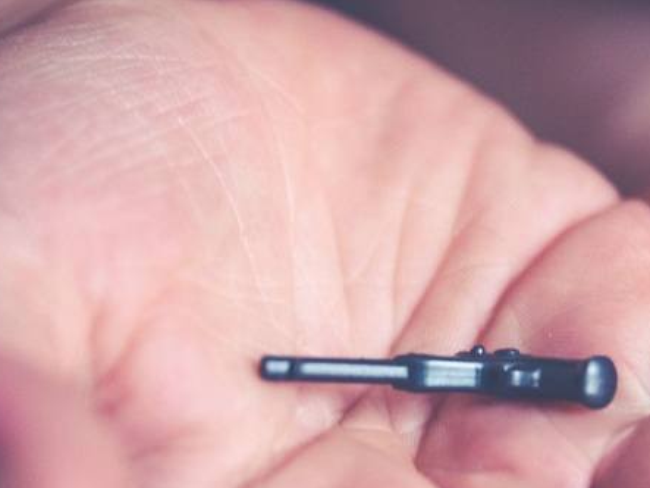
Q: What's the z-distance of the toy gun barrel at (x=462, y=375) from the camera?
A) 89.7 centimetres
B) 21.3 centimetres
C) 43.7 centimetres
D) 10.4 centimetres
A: B
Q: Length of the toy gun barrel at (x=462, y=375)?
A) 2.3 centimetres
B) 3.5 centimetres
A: B
